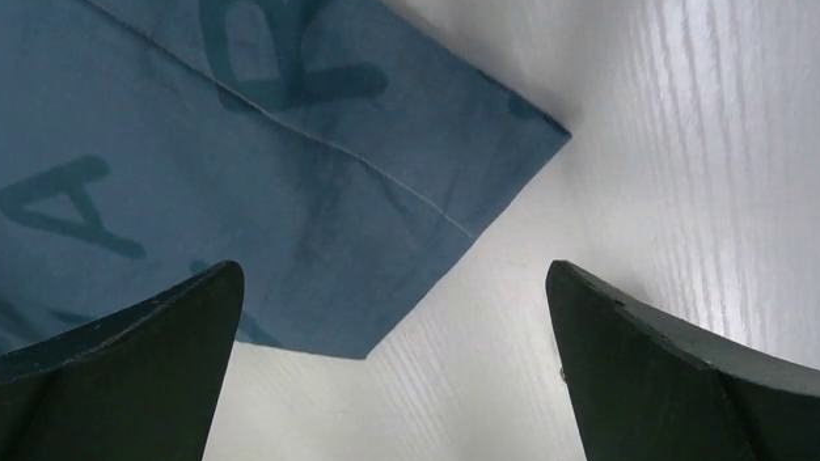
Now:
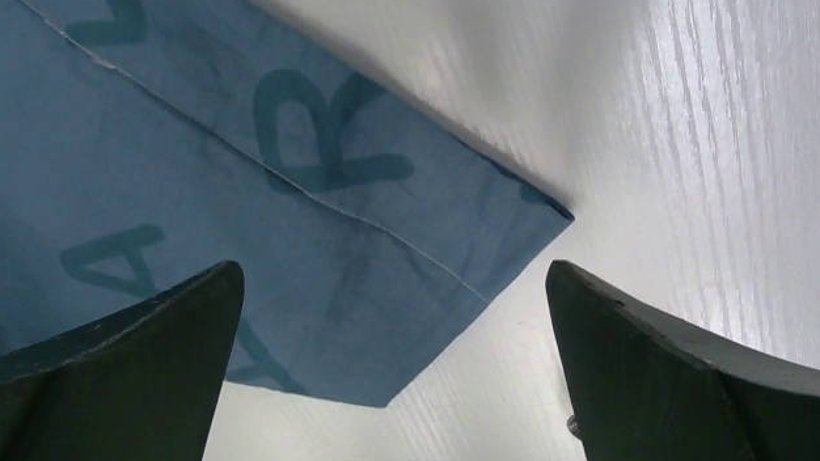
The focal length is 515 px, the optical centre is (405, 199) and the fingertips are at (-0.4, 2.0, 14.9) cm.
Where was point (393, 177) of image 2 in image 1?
[364, 92]
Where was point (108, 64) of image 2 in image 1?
out of view
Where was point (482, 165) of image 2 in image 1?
[466, 74]
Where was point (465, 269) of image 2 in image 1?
[448, 200]
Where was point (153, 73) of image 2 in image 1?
out of view
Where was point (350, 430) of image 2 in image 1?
[328, 384]
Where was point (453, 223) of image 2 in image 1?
[434, 146]
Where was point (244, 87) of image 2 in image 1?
out of view
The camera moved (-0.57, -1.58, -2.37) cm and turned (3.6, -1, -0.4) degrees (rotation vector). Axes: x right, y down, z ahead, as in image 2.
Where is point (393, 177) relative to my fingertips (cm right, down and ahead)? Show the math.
Same point in image 1: (364, 92)
Lens distortion: small
With the camera's turn undone = (364, 92) rotated by (-3.6, 1, 0.4) degrees = (374, 125)
Parallax in y = 125 - 177 = -52 px
Pixels from centre = 125 - 199 = -74 px
Depth = (focal length · move down - pixels from centre · move ahead) / parallax = (515 · (-1.58) - (-74) · (-2.37)) / (-52) = (-813.7 - 175.38) / (-52) = -989.08 / (-52) = 19.0 cm
Right of the camera = (x - centre x) · depth / focal length = (393 - 405) · 19.0 / 515 = -0.4 cm
Down from the camera = (y - centre y) · depth / focal length = (177 - 199) · 19.0 / 515 = -0.8 cm
From the fingertips = (right, down, depth) - fingertips = (-0.4, -0.8, 19.0) - (-0.4, 2.0, 14.9) = (0.0, -2.8, 4.1) cm
Between the fingers? no
